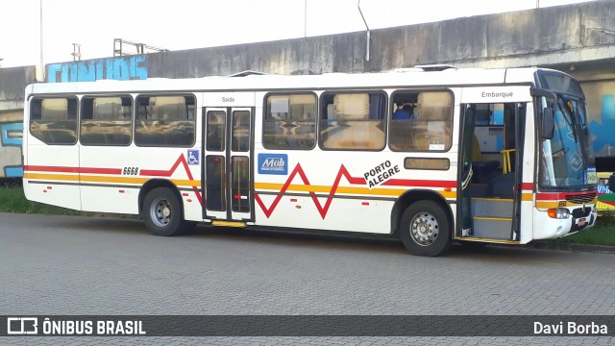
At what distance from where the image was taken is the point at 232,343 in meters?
6.46

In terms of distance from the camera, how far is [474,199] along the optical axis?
38.4ft

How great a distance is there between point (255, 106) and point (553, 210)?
19.1 feet

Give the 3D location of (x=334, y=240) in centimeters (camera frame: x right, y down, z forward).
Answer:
(56, 139, 1441)

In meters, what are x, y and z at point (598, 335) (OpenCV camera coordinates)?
(2.82, 1.58, 6.81)

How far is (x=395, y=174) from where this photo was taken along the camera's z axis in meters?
12.1

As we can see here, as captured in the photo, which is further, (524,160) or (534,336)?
(524,160)

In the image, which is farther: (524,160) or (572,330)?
(524,160)

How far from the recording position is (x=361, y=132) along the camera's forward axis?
12.5m

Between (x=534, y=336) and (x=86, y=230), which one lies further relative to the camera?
(x=86, y=230)

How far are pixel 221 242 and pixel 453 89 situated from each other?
17.9 feet

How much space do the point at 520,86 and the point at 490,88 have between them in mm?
479

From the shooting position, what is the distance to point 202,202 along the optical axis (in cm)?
1405

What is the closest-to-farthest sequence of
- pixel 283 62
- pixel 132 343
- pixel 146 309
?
pixel 132 343, pixel 146 309, pixel 283 62

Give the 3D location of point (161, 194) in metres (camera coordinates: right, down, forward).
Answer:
(-3.02, 0.45, 14.56)

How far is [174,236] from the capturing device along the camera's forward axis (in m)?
14.7

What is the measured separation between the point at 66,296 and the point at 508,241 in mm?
6703

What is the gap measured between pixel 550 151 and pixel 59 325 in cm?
777

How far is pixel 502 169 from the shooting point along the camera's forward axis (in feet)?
39.0

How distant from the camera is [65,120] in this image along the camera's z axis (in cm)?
1565

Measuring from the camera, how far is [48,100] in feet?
52.2

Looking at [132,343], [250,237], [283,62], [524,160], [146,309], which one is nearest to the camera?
[132,343]

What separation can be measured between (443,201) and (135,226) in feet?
27.2
